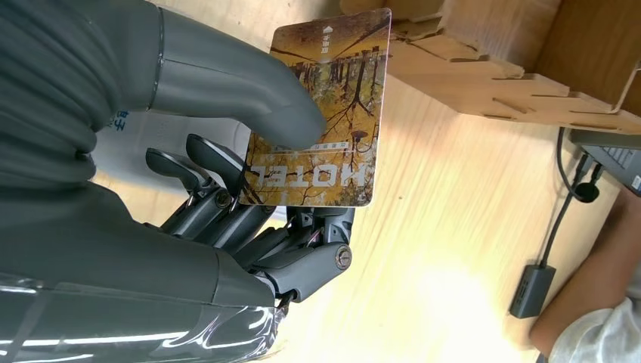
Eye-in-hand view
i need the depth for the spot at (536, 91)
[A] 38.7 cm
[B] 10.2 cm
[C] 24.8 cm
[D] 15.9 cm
D

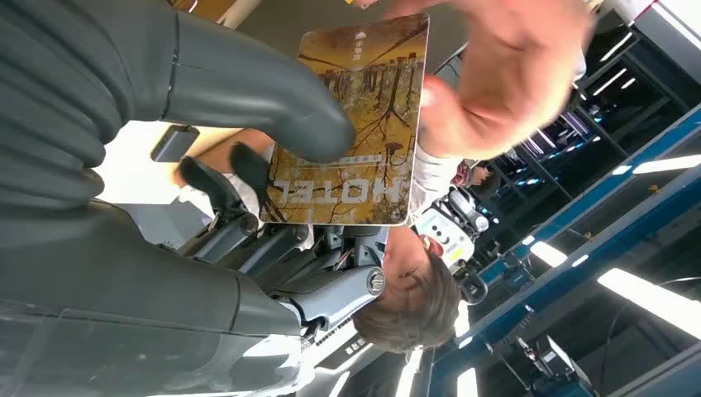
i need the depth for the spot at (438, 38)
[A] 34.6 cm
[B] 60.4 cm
A

